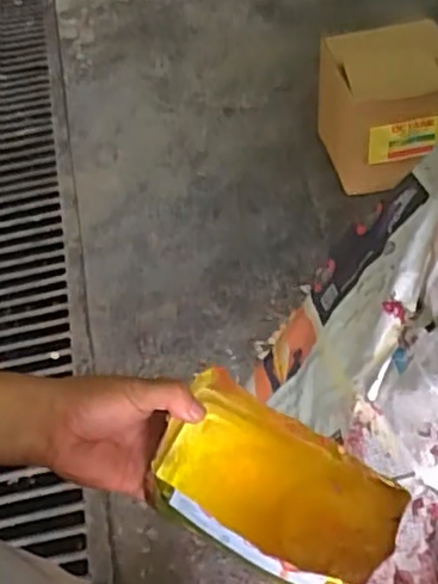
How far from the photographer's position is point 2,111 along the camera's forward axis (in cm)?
244.8

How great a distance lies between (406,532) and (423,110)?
53.65 inches

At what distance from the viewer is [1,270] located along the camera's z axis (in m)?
1.90

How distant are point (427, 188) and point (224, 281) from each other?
1.07m

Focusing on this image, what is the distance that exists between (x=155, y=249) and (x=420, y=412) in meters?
1.26

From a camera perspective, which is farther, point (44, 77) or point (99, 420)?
point (44, 77)

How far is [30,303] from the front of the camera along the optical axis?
181.8cm

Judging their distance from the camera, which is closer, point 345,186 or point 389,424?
point 389,424

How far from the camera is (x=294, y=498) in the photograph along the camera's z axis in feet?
1.83

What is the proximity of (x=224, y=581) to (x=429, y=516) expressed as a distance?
718 mm

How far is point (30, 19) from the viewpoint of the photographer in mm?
2691

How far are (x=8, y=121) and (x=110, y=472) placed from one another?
2115 millimetres

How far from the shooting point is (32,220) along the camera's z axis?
6.533ft

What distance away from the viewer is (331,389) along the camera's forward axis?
753 mm

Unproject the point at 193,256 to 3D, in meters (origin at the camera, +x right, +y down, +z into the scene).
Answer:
(-0.064, -0.092, 1.802)

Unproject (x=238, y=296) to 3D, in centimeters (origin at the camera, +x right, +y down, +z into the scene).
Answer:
(4.7, 1.1, 176.6)

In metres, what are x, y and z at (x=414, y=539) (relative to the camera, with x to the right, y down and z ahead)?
(0.179, 0.226, 0.670)

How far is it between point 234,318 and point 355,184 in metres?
0.53

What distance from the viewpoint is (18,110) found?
2.40 meters

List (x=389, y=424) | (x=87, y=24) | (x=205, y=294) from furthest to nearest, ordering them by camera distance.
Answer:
(x=87, y=24)
(x=205, y=294)
(x=389, y=424)

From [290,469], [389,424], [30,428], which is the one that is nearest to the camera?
[30,428]

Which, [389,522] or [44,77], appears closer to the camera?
[389,522]

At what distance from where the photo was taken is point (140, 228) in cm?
187.5
